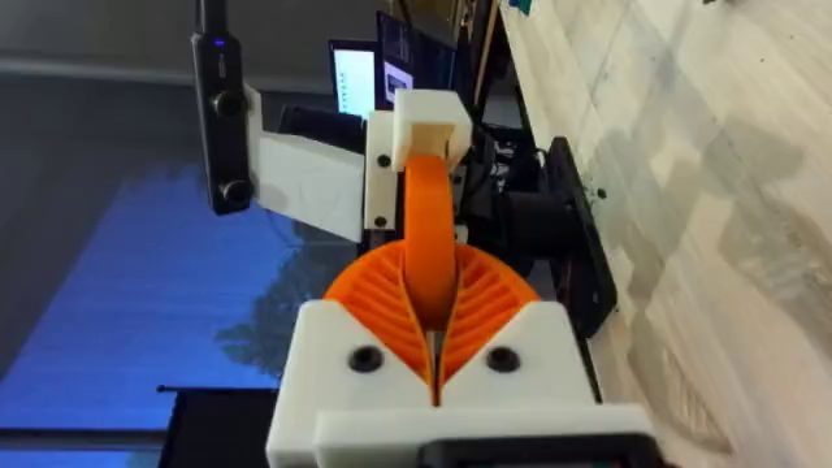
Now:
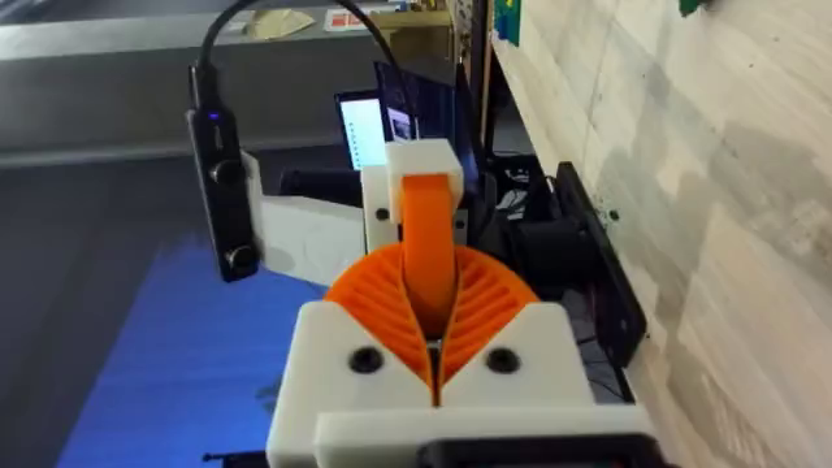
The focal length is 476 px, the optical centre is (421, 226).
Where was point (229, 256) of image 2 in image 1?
[223, 189]
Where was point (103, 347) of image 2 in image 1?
[62, 269]
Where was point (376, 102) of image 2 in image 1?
[371, 54]
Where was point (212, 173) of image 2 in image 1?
[213, 102]
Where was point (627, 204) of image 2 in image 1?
[616, 185]
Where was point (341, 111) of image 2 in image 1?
[334, 59]
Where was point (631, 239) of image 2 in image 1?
[614, 219]
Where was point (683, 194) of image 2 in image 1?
[673, 180]
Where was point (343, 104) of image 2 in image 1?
[337, 52]
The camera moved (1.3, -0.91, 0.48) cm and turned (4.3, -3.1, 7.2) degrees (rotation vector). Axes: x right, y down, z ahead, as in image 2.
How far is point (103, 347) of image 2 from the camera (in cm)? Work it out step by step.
In image 1: (62, 269)
Lens distortion: small
Corrected for the turn = (62, 269) rotated by (-4.3, 3.1, -7.2) degrees = (107, 345)
Disparity in x = 107 − 103 = 4 px, too small to triangulate
Estimated depth ≈ 214.4 cm
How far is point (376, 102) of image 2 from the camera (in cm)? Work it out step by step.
In image 1: (371, 54)
Lens distortion: small
Corrected for the turn = (371, 54) rotated by (-4.3, 3.1, -7.2) degrees = (379, 100)
Disparity in x = 379 − 376 = 3 px, too small to triangulate
Estimated depth ≈ 200.0 cm
